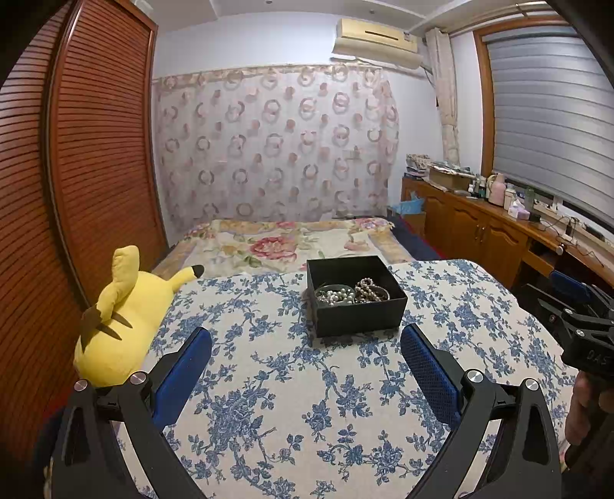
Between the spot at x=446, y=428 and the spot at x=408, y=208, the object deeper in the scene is the spot at x=408, y=208.
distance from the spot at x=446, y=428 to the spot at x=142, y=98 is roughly 157.9 cm
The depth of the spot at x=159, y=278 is 62.0 cm.
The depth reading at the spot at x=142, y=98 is 78.9 cm.
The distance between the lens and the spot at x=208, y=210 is 209.7 cm.
